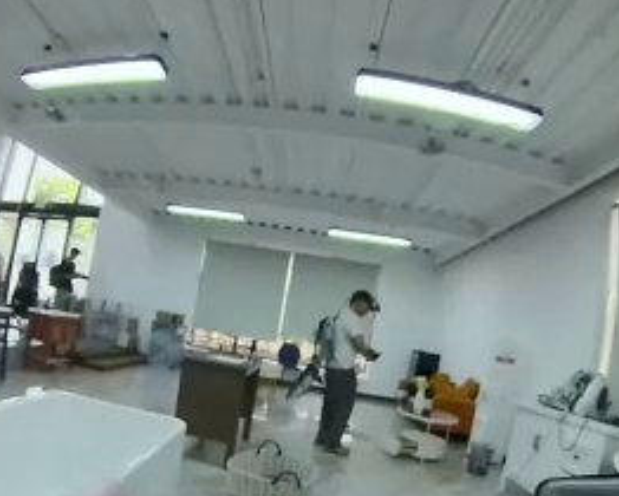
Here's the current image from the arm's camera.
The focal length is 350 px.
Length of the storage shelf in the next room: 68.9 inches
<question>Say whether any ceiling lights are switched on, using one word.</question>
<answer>Yes</answer>
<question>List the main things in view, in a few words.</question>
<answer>People, desk, basket, round tables, orange chair, lights, window blinds, white cabinet</answer>
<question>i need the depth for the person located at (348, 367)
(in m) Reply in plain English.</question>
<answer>3.14 m, roughly.</answer>
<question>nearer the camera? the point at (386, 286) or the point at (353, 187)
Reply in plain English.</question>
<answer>It looks like the point at (353, 187) is nearer.</answer>
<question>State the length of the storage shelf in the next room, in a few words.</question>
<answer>68.9 inches</answer>
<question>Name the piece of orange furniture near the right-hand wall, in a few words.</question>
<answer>An orange armchair</answer>
